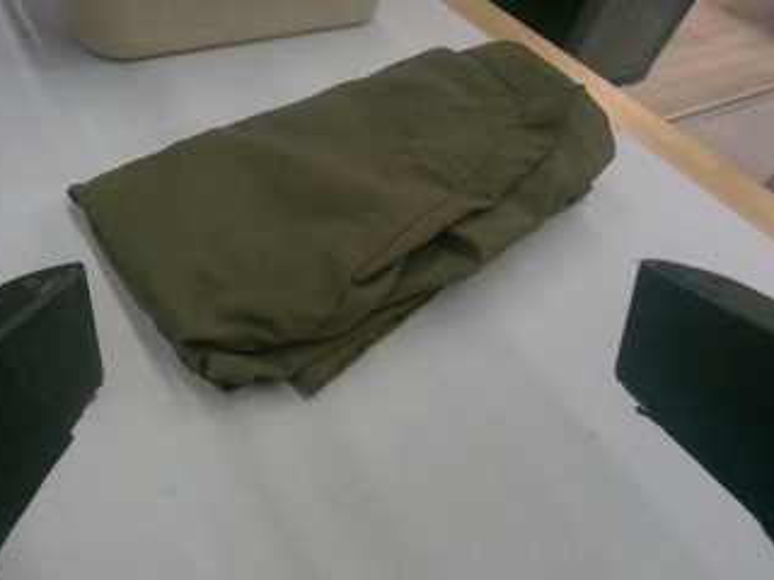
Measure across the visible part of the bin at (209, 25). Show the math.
Real span: about 19.0 cm
Opposite edges: (73, 30), (325, 30)
Span in pixels = 325 - 73 = 252 px
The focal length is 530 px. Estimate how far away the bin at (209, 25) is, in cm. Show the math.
Distance from the camera = focal length * real span / span in pixels = 530 * 19.0 / 252 = 40.0 cm
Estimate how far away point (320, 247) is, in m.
0.231
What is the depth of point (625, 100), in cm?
48.5
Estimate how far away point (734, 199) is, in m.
0.411
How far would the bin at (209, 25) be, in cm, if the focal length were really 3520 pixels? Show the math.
Distance from the camera = focal length * real span / span in pixels = 3520 * 19.0 / 252 = 265.4 cm
